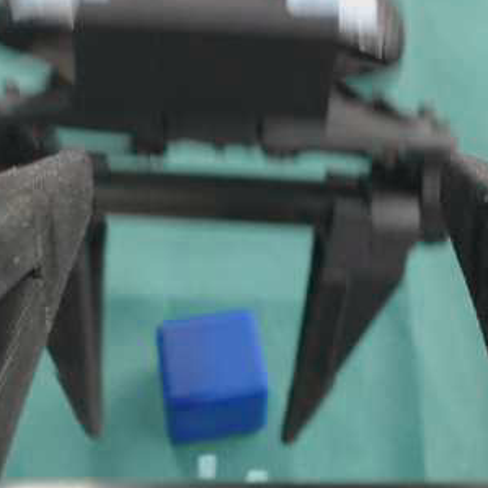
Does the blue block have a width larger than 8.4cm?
No
